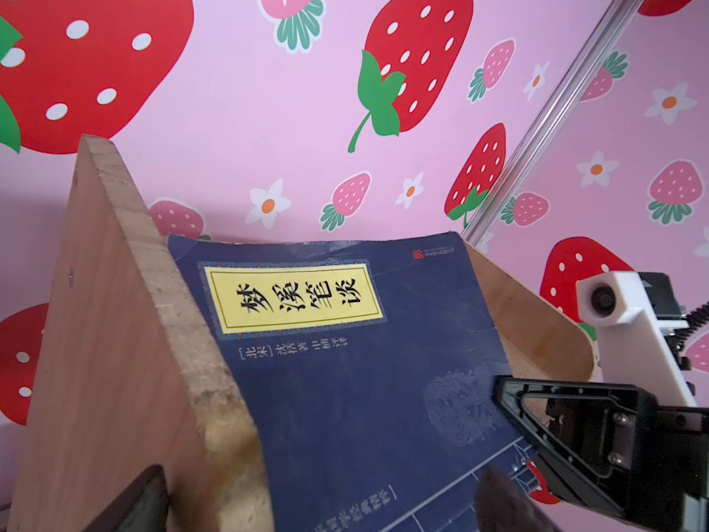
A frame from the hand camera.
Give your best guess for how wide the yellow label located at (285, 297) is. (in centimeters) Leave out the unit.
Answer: 3.1
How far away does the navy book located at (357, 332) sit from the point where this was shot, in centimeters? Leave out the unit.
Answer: 19.3
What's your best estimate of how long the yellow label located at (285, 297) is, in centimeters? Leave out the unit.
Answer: 8.7
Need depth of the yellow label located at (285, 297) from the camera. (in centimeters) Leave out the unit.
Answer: 18.5
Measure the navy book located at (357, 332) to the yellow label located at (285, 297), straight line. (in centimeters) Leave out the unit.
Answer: 4.1
